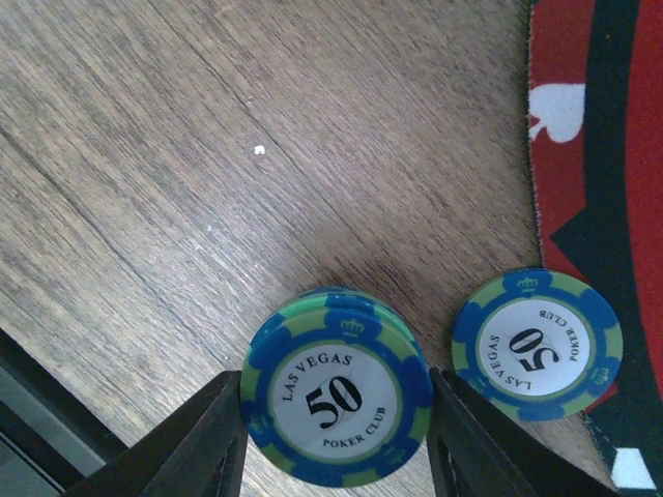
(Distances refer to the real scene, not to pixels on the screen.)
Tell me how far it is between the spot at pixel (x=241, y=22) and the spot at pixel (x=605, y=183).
9.6 centimeters.

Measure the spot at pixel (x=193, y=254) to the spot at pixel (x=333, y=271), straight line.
3.8 centimeters.

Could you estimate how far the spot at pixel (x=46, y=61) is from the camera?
10.4 centimeters.

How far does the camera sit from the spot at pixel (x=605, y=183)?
9.5 centimeters.

